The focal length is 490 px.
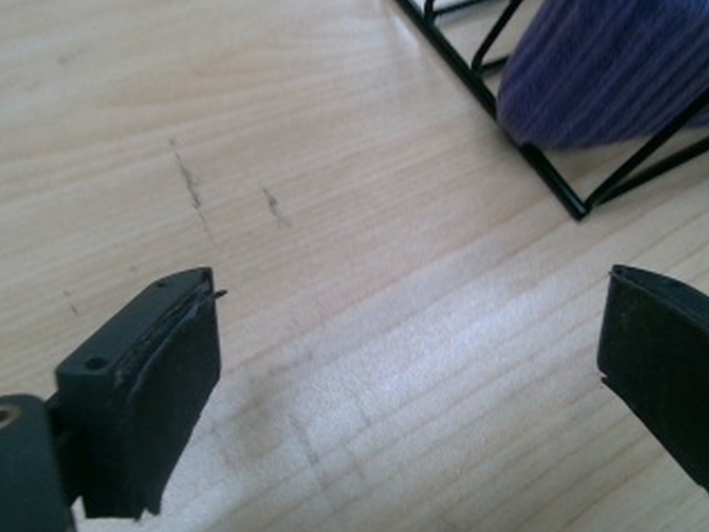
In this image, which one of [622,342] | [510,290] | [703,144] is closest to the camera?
[622,342]

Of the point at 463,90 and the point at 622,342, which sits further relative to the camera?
the point at 463,90

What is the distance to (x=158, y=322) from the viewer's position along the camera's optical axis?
76mm

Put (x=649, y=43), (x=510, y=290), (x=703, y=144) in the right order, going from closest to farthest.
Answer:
(x=649, y=43) < (x=510, y=290) < (x=703, y=144)

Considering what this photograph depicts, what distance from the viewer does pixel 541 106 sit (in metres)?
0.137

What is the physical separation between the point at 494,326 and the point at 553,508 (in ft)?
0.156

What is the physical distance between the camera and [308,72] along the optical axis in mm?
177

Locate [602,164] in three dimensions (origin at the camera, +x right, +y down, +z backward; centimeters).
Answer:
(8.2, -3.4, -16.1)

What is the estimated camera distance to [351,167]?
160mm

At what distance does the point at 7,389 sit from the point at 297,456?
8.0cm

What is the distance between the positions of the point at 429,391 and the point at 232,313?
0.059 meters

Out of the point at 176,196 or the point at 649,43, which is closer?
the point at 649,43

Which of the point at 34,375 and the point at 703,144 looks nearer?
the point at 34,375

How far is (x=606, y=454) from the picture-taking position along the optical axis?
0.408 ft

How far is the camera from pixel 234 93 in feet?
0.567

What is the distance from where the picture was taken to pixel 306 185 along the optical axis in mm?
157

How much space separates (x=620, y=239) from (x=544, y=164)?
0.033m

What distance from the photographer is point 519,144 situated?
16.2 cm

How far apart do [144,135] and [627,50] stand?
5.72 inches

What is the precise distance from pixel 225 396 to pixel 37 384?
5.1 centimetres

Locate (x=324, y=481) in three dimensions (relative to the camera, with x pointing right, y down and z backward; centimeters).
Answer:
(-0.8, 5.4, -12.2)

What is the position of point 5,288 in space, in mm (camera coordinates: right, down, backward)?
(-102, 7, -142)

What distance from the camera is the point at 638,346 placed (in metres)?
0.088
